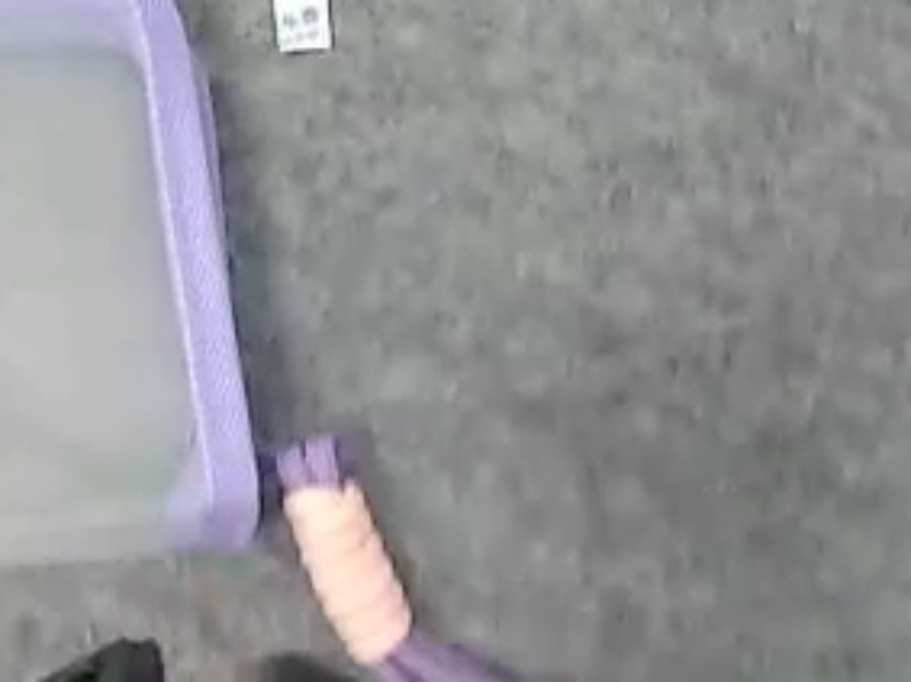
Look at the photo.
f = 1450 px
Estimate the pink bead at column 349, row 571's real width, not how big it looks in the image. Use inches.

Looks like 0.6 inches.

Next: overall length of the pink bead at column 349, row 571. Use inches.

Looks like 1.5 inches.

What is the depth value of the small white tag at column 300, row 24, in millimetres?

About 330 millimetres from the camera.

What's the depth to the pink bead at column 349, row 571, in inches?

11.6 inches from the camera.

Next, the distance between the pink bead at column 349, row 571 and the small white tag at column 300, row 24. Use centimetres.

approx 12.7 centimetres

